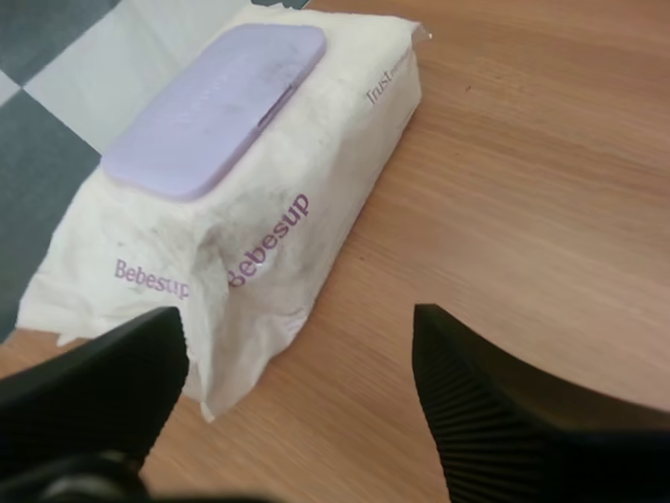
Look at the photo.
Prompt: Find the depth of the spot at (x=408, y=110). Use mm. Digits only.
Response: 235

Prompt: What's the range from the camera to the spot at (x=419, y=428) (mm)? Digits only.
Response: 179

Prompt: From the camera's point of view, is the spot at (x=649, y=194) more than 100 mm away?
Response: Yes

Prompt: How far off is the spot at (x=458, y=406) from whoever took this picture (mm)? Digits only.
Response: 84

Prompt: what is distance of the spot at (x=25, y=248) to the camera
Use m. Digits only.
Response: 0.232

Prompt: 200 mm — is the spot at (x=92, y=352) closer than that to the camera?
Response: Yes

